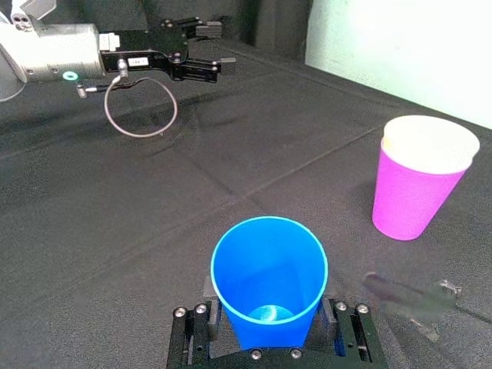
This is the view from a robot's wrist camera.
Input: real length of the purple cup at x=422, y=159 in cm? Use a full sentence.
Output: In real life, the purple cup at x=422, y=159 is about 10.5 centimeters long.
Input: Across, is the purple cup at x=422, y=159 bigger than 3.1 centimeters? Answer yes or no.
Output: Yes
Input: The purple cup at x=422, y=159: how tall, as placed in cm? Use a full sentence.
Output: The purple cup at x=422, y=159 rises 9.5 centimeters from the tabletop.
